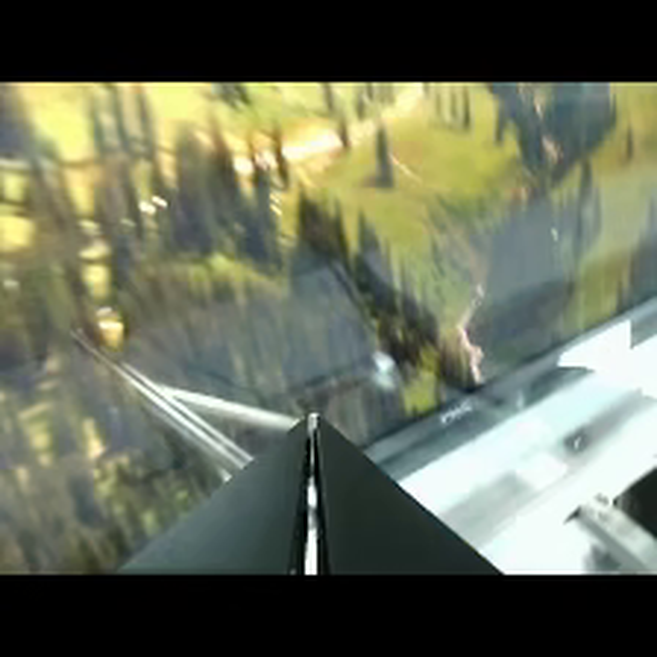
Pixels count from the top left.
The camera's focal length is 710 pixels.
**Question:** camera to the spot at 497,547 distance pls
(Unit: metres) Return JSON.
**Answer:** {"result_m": 0.526}

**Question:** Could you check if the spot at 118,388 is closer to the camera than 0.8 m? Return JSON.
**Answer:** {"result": true}

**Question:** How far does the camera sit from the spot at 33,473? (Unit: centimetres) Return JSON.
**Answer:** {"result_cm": 31.6}

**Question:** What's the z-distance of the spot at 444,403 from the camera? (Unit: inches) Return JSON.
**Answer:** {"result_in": 18.5}

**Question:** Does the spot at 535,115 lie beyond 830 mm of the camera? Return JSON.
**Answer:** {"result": false}

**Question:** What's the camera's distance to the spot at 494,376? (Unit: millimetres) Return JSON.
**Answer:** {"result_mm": 497}

